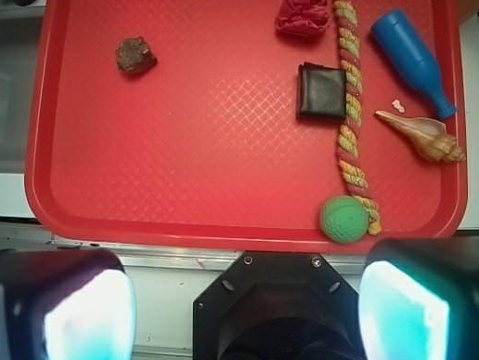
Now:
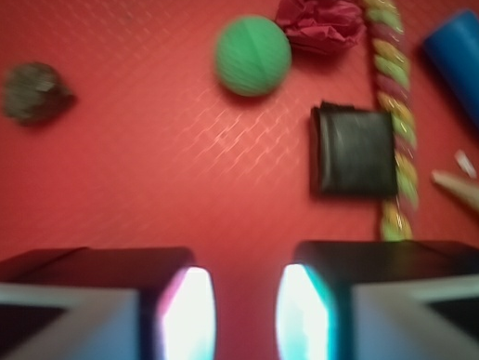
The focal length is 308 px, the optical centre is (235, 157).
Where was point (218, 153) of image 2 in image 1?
[242, 94]
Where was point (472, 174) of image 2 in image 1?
[403, 112]
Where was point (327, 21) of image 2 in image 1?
[307, 17]
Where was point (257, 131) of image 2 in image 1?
[265, 82]
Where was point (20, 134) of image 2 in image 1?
[122, 81]
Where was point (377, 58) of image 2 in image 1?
[340, 38]
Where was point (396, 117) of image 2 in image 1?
[349, 72]
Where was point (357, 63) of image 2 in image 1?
[329, 43]
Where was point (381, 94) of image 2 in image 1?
[342, 61]
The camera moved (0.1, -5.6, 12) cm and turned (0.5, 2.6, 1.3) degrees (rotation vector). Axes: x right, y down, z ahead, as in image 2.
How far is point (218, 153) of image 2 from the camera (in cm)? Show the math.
In image 1: (242, 94)
Lens distortion: small
With the camera's turn undone = (242, 94) rotated by (-0.5, -2.6, -1.3) degrees = (227, 97)
Shift in y = 97 - 153 = -56 px
Pixels from centre = 97 - 157 = -60 px
Depth = (focal length * move down - pixels from centre * move ahead) / shift = (308 * (-5.6) - (-60) * 12) / (-56) = (-1724.8 - (-720)) / (-56) = -1004.8 / (-56) = 17.9 cm
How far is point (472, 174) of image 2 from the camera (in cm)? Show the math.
In image 1: (403, 112)
Lens distortion: too large to triangulate
Depth ~ 18.3 cm
